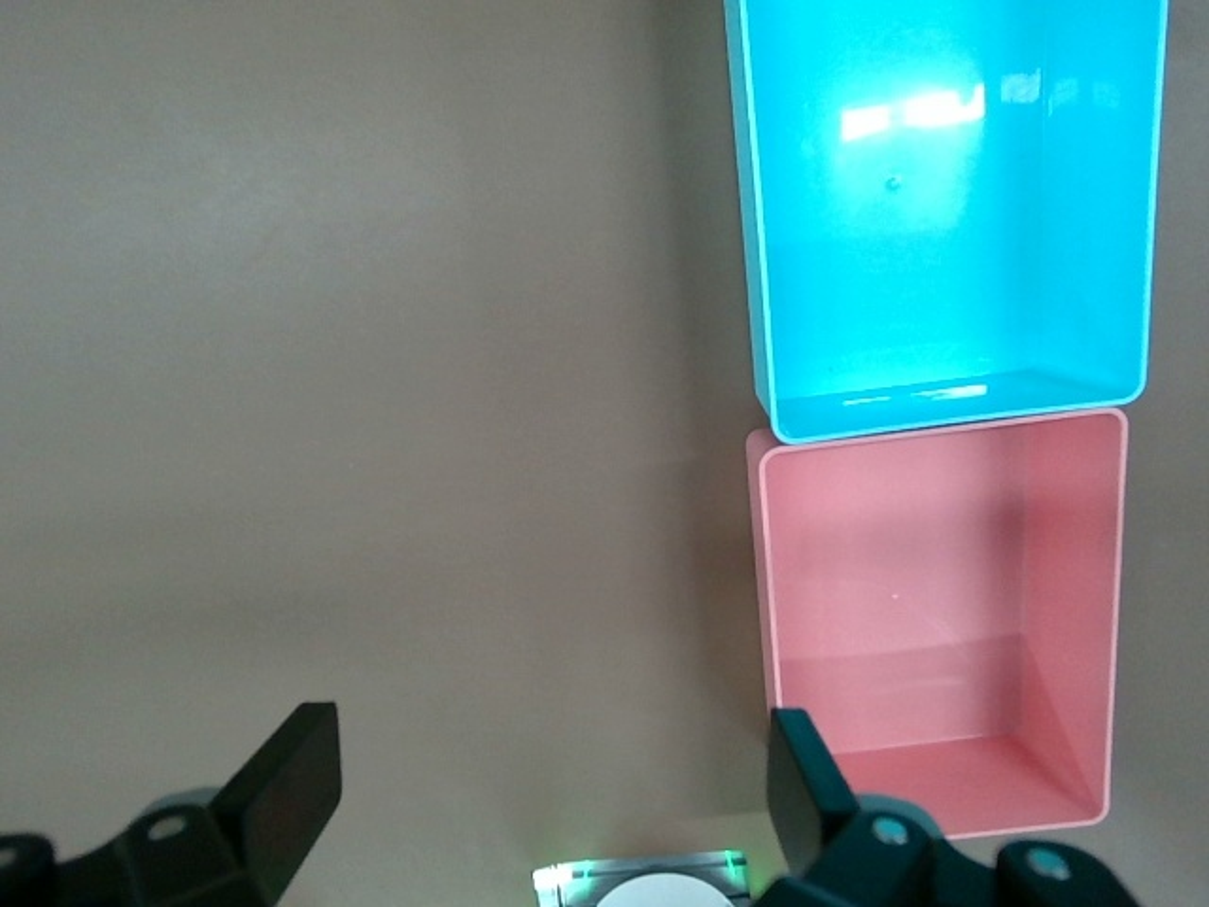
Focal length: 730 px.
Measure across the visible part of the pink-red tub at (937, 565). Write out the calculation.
Actual size ≈ 25.2 cm
Edges: (763, 640), (1116, 618)
Size in the image = sqrt((1116 - 763)^2 + (640 - 618)^2) = 354 px
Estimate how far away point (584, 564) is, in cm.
59.1
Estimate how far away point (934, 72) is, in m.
0.513
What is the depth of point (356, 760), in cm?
63.1
